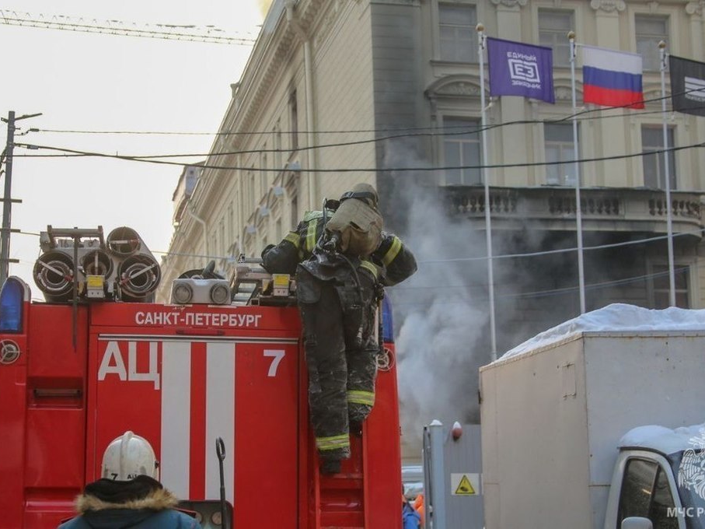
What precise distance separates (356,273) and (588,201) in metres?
25.2

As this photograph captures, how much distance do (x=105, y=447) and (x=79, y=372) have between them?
39 centimetres

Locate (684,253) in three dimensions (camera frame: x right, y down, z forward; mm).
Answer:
(8784, -298, 32150)

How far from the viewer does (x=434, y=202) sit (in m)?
29.5

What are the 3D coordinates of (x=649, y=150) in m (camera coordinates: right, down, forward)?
(7.79, -2.99, 31.85)

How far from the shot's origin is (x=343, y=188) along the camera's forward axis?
3219 centimetres

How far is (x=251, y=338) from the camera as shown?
245 inches

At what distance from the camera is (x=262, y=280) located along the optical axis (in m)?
6.45

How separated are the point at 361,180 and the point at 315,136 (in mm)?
5059

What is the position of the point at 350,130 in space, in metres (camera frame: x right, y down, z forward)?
(-0.06, -3.52, 31.84)

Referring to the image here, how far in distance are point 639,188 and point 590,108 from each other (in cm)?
249

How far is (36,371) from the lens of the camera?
5.93m

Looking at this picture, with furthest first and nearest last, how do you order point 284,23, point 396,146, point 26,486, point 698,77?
point 284,23 → point 396,146 → point 698,77 → point 26,486

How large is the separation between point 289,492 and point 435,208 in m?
23.8

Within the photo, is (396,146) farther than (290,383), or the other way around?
(396,146)

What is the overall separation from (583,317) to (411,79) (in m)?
23.5

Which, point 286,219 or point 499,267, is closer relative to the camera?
point 499,267

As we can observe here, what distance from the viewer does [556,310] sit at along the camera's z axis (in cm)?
3106

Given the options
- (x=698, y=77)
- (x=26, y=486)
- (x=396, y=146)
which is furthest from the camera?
(x=396, y=146)

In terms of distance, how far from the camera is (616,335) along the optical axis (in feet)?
23.2

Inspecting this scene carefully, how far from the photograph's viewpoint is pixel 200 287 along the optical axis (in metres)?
6.30

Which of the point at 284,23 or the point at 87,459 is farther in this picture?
the point at 284,23

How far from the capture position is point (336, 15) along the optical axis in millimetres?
33718
